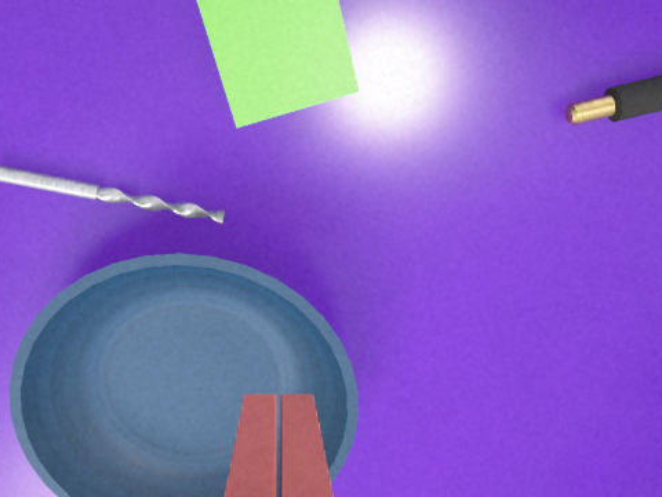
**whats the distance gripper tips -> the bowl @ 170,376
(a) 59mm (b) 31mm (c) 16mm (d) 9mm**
a

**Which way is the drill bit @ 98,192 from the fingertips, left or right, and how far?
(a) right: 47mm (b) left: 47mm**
b

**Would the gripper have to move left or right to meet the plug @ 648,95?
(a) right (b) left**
a

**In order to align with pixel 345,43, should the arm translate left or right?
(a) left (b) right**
b

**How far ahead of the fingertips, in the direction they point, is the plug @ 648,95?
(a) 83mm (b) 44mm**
b

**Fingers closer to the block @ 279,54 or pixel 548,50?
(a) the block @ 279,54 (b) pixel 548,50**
a

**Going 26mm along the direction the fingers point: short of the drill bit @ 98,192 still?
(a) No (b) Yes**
b

